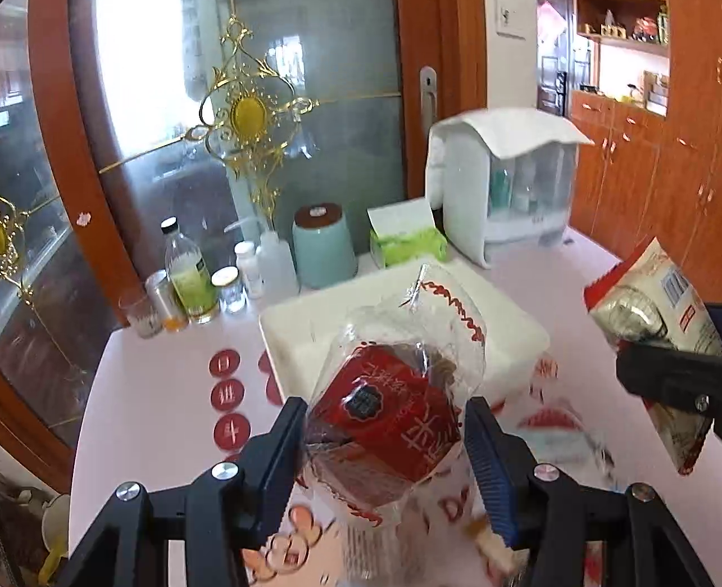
<question>Where along the depth axis is the spot at <545, 569>, counting from the camera (mm)?</question>
<answer>42mm.</answer>
<question>Distance between the red label @ <389, 415> and the spot at <656, 312> please
Answer in mm.</question>
<answer>95mm.</answer>
<question>Straight-line distance, the tabletop @ <159, 404> to the spot at <545, 569> (mm)?</question>
<answer>548mm.</answer>
<question>Determine whether the red label @ <389, 415> is located at a distance greater than 190mm from the camera. (yes/no)</question>
<answer>No.</answer>
<question>the depth at the tabletop @ <159, 404> (mm)?</question>
<answer>449mm.</answer>
<question>Of the spot at <617, 184> and the spot at <656, 312>, which one is farther from the camera?</question>
<answer>The spot at <617, 184>.</answer>
<question>In this image, which is closer: the spot at <389, 398> or the spot at <389, 265>?</question>
<answer>The spot at <389, 398>.</answer>
<question>Camera-to-spot at <240, 414> range (mm)?</question>
<answer>429mm.</answer>
